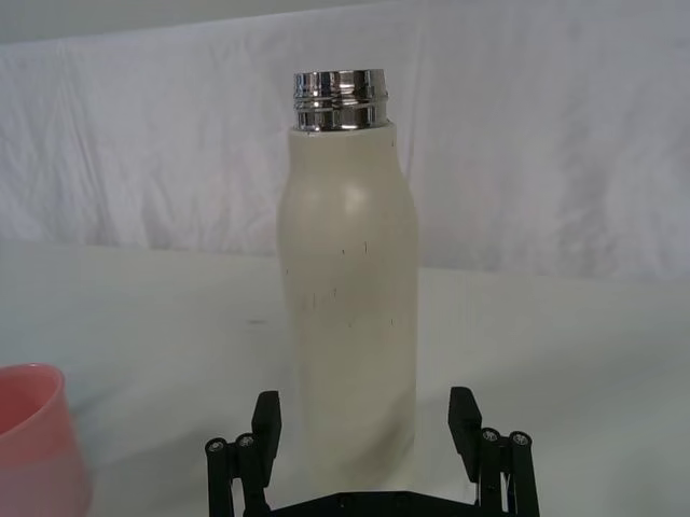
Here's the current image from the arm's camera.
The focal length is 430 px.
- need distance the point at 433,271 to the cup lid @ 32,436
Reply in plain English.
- The distance separating the point at 433,271 and the cup lid @ 32,436 is roughly 17.2 inches.
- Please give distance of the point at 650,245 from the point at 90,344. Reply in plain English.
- The real-world distance between the point at 650,245 and the point at 90,344 is approximately 25.3 inches.
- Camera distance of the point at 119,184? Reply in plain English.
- The depth of the point at 119,184 is 27.2 inches.
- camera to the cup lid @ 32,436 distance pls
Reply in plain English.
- Measured from the camera, the cup lid @ 32,436 is 8.0 inches away.
